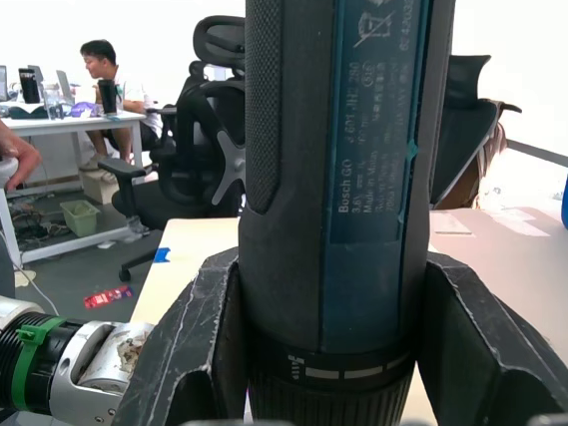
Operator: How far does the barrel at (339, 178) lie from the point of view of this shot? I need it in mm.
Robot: 60
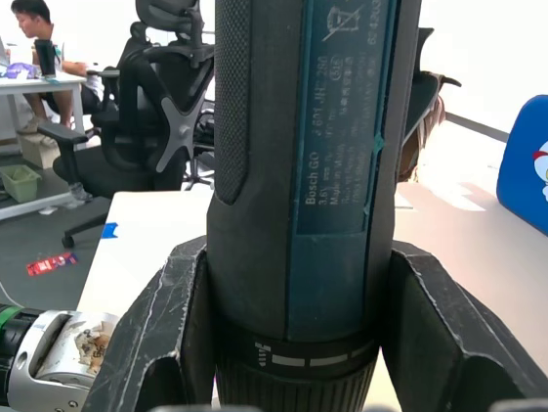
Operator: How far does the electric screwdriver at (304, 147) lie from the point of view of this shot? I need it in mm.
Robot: 59
